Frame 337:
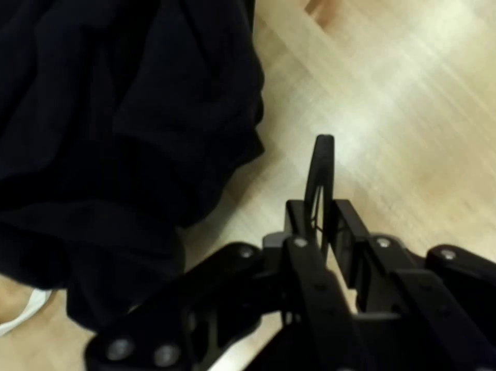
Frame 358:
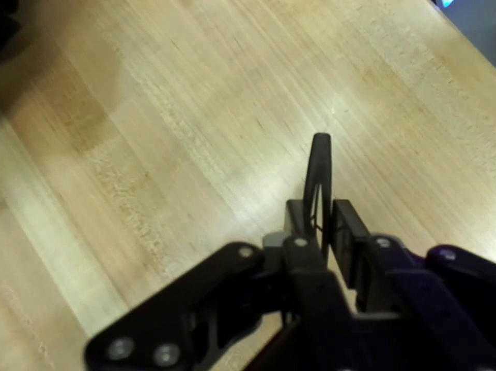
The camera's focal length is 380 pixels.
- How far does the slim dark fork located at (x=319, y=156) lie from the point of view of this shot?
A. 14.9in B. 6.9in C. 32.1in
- B.
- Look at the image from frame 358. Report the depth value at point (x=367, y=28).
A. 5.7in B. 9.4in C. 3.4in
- B.
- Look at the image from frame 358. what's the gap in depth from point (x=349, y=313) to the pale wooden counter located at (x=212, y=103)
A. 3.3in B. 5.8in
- B.
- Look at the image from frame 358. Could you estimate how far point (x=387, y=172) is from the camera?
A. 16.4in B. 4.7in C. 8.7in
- C.
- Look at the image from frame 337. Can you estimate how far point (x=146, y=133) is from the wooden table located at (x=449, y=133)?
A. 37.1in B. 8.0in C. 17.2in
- B.
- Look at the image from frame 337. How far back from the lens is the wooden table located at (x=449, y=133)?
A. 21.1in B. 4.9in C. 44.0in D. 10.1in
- D.
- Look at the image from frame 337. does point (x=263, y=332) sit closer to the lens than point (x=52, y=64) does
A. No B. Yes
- A.
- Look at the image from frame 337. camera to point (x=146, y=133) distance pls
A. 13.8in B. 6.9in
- B.
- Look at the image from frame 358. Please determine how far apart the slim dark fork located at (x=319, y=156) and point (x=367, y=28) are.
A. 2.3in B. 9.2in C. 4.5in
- C.
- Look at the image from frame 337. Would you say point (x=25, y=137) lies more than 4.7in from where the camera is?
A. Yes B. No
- A.
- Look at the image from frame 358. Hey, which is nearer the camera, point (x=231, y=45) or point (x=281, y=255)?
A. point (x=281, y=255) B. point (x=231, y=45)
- A.
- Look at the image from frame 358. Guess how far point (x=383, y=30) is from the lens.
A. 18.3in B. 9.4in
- B.
